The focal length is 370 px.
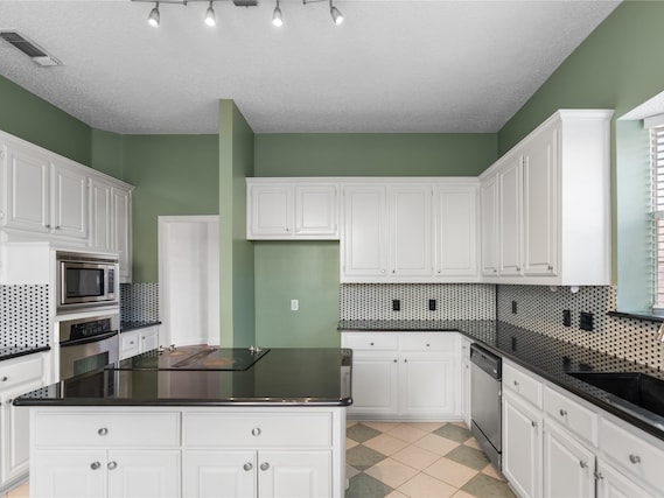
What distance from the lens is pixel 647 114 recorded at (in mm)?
1985

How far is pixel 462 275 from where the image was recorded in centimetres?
367

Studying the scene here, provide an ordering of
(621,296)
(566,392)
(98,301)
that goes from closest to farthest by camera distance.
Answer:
(566,392), (621,296), (98,301)

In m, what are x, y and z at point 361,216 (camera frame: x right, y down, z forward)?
(0.30, -0.33, 3.75)

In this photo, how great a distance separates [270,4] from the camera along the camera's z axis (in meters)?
2.16

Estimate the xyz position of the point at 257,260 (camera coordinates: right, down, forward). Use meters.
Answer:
(-0.82, 0.13, 4.15)

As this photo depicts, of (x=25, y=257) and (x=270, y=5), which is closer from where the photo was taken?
(x=270, y=5)

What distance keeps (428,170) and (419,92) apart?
109 cm

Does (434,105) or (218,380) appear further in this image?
(434,105)

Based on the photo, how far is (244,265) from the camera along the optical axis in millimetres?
3742

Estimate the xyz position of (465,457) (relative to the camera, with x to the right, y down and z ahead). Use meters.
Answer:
(1.03, 1.61, 2.82)

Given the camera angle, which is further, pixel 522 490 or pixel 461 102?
pixel 461 102

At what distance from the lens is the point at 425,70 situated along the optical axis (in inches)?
110

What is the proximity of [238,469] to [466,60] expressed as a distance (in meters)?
2.87

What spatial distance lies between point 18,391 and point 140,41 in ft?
8.16

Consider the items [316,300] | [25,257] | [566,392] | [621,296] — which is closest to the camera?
[566,392]

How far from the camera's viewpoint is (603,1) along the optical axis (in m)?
2.01

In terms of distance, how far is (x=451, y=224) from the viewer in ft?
12.1

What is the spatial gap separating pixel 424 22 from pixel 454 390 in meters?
3.02

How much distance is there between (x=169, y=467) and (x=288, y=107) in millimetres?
2943

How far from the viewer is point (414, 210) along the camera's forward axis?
372 cm

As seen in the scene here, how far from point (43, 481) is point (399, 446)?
2.35 metres

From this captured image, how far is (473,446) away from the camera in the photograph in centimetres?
299
